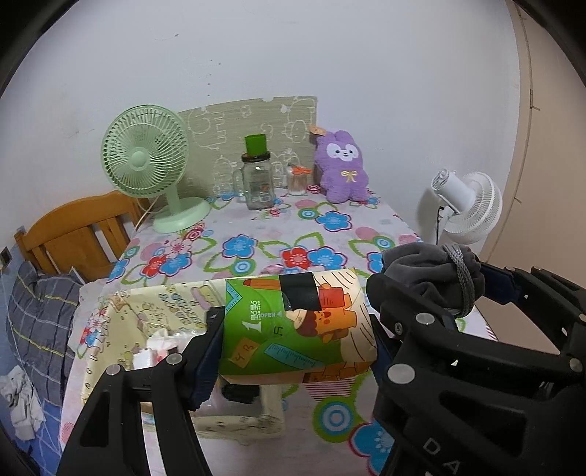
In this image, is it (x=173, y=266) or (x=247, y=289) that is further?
(x=173, y=266)

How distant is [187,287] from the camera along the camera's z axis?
229 mm

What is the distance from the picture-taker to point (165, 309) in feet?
0.784

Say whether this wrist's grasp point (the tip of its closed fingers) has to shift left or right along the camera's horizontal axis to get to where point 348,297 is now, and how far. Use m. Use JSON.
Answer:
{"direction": "right", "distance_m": 0.027}

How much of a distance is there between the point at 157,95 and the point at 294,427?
0.787 meters

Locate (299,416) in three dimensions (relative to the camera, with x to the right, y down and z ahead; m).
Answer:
(0.005, 0.176, 0.202)

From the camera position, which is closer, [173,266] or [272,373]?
[272,373]

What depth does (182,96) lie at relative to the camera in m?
0.453

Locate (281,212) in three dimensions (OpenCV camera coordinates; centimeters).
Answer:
(-3.5, -10.9, 55.5)

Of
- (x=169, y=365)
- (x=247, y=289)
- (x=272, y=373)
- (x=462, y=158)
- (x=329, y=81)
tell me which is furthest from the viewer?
(x=462, y=158)

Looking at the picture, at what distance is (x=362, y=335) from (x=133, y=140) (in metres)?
0.494

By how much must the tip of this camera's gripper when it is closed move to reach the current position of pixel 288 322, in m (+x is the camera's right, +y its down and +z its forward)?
(-0.003, -0.005, -0.030)

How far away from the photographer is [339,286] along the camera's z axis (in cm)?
11.3

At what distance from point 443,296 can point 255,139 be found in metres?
0.505

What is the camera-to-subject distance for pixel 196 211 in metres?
0.548

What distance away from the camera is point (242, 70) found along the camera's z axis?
446 millimetres

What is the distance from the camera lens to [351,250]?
1.391 ft

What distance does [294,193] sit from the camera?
629mm

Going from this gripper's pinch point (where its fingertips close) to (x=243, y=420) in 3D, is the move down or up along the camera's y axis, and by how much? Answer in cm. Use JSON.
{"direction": "down", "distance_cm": 7.9}

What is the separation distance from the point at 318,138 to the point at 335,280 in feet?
1.930

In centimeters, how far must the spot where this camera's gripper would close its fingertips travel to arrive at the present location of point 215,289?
13.7

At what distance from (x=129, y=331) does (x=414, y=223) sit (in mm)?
1005

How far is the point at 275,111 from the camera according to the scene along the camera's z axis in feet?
1.780

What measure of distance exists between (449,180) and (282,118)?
55.7 cm

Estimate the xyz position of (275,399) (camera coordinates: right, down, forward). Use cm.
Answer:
(-1.4, 10.5, 14.2)

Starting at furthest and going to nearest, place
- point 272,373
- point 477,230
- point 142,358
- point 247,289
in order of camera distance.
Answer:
point 477,230
point 142,358
point 247,289
point 272,373

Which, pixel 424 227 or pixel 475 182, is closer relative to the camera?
pixel 475 182
